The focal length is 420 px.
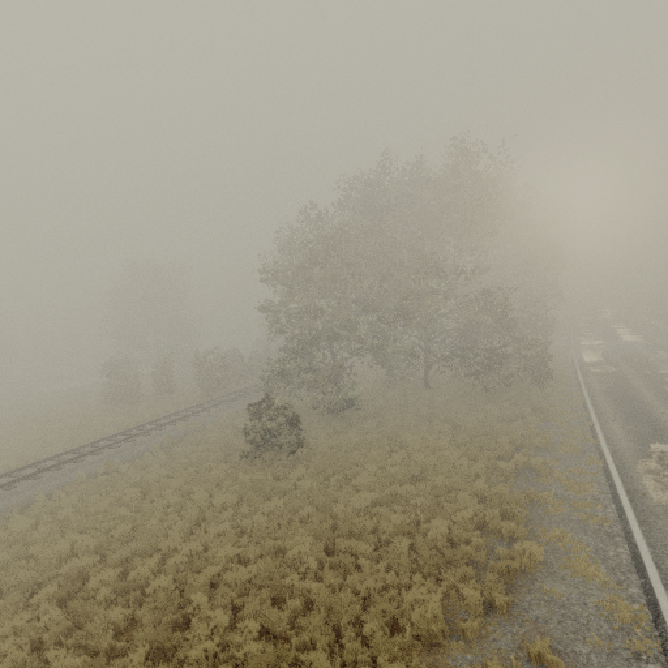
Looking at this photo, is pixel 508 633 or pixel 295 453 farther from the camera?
pixel 295 453

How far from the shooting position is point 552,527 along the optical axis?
11.2 meters

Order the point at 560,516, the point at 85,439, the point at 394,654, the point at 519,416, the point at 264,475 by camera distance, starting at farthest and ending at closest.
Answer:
the point at 85,439 > the point at 519,416 > the point at 264,475 > the point at 560,516 > the point at 394,654

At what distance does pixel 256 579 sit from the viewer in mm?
9615

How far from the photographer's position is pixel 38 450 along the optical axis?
2231cm

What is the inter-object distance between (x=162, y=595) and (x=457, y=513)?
7811 millimetres

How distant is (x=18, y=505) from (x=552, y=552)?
59.6ft

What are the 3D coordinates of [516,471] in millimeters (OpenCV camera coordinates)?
(6084, 4713, 14288)

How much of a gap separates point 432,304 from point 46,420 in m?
30.8

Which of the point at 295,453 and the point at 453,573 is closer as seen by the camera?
the point at 453,573

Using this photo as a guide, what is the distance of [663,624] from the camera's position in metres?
7.67

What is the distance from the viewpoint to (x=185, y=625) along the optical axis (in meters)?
8.63

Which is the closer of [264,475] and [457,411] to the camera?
[264,475]

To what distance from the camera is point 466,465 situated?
15518mm

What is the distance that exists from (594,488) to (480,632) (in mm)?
7498

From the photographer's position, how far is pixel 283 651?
770 cm

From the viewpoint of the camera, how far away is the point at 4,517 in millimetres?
14168

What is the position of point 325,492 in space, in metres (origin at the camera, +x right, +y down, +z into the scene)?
(-0.33, 5.52, 14.06)

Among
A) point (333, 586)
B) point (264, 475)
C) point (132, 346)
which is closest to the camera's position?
point (333, 586)
